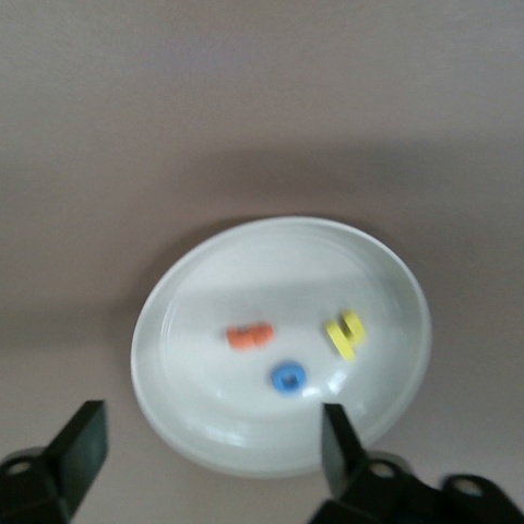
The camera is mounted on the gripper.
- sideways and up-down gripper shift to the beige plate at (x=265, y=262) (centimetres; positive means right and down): 2.6, -4.7
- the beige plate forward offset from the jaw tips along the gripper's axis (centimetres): 12.0
